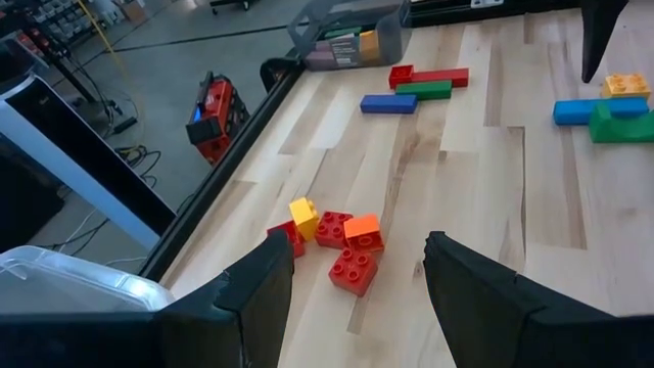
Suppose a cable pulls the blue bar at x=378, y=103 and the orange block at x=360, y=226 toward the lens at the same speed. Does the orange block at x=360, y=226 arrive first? yes
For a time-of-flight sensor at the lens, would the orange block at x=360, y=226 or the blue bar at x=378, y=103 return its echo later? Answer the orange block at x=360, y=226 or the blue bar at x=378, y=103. the blue bar
